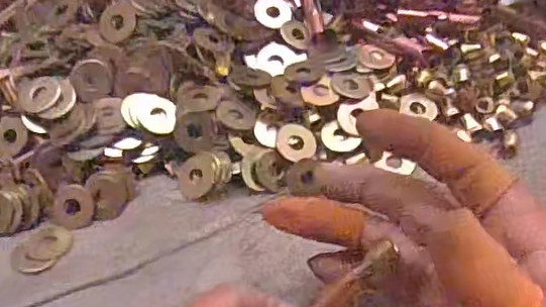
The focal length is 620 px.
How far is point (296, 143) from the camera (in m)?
0.312
